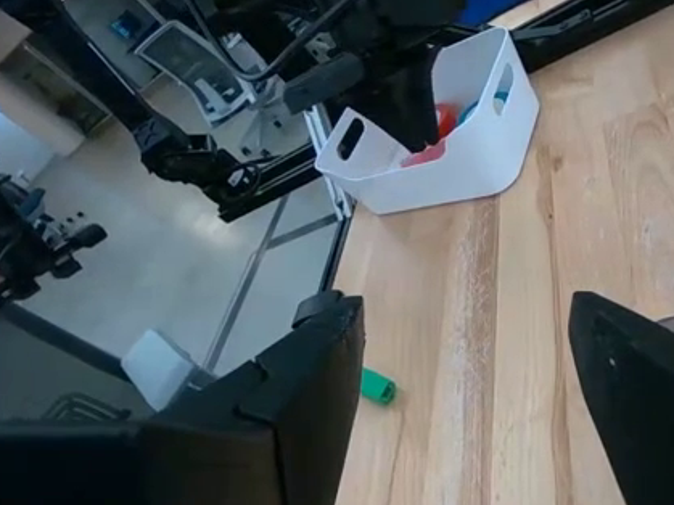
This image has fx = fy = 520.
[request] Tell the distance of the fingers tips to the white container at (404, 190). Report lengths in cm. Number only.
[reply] 38
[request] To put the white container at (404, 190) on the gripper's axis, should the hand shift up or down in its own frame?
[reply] down
